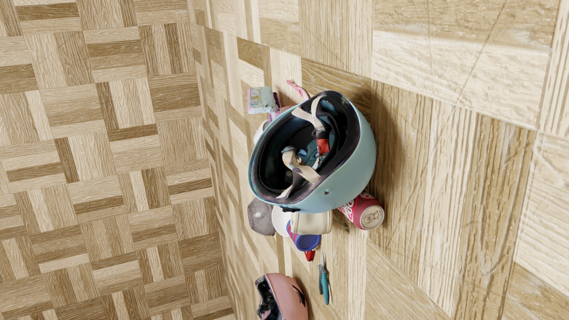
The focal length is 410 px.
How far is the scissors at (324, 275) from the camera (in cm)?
113.5
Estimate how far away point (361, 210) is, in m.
0.770
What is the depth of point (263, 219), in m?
1.301
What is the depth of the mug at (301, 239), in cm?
114.8
